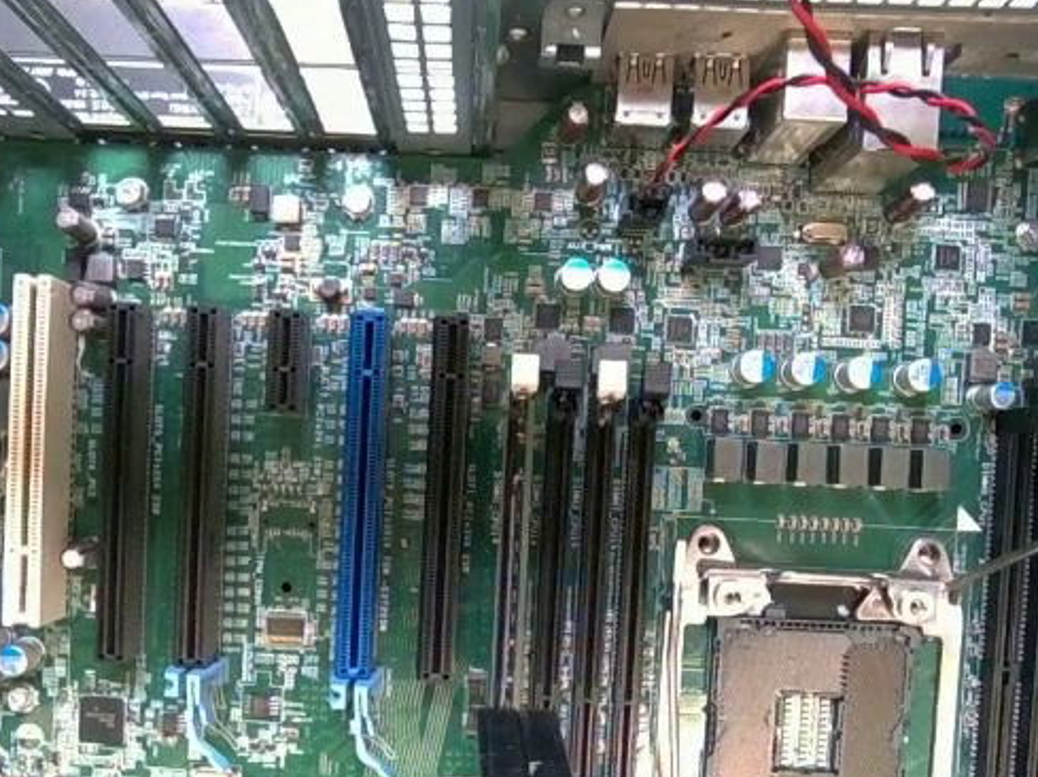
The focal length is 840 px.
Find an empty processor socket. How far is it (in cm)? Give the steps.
Location: (814, 708)
Opposite edges: (714, 720), (901, 737)
Size in the image = √((901 − 714)² + (737 − 720)²) = 188 px
Actual size ≈ 4.8 cm
Depth = focal length × actual size / size in the image = 840 × 4.8 / 188 = 21.4 cm
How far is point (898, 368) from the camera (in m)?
0.210
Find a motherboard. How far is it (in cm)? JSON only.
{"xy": [283, 506], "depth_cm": 21.6}
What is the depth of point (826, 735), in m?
0.213
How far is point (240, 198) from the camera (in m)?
0.214
